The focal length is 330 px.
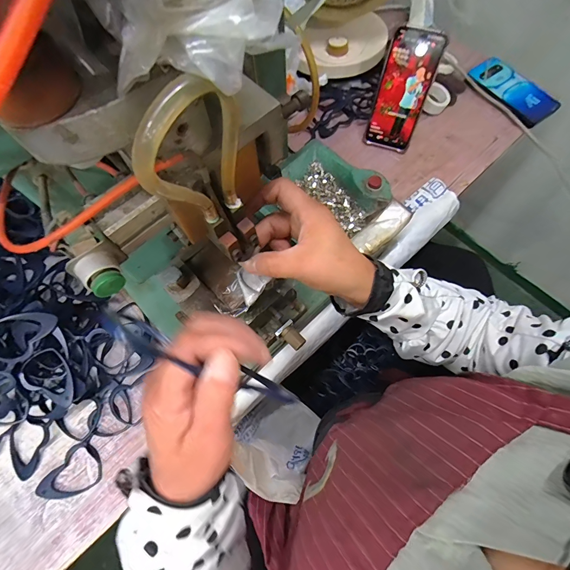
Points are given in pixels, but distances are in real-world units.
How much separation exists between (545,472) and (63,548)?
50.3cm

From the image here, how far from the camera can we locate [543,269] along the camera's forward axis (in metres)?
1.14

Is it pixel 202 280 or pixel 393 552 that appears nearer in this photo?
pixel 393 552

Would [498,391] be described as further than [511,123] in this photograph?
No

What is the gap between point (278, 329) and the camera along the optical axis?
0.40 meters

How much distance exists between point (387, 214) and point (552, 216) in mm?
876

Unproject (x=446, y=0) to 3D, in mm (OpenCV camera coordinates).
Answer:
(401, -708, 817)

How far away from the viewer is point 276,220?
0.28m

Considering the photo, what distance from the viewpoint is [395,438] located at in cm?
27.4

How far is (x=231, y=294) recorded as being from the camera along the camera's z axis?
0.30m

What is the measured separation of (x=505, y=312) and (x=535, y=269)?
1.07 m

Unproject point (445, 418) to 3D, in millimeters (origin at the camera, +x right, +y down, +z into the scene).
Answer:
(127, 105, 260)

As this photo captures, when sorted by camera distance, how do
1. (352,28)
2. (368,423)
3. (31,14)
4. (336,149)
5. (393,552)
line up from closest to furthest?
(31,14) → (393,552) → (368,423) → (336,149) → (352,28)

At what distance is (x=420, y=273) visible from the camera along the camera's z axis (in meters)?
0.30

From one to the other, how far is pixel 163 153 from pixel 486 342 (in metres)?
0.32

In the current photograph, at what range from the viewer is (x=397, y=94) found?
1.724ft

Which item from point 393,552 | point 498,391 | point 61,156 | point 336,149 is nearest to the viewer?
point 61,156

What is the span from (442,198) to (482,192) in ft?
2.37

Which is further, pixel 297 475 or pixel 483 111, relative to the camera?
pixel 483 111

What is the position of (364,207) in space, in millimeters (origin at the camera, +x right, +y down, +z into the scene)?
(114, -111, 471)

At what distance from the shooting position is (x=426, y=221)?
530 mm

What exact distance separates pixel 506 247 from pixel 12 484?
4.716 ft

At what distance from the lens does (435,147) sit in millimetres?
588
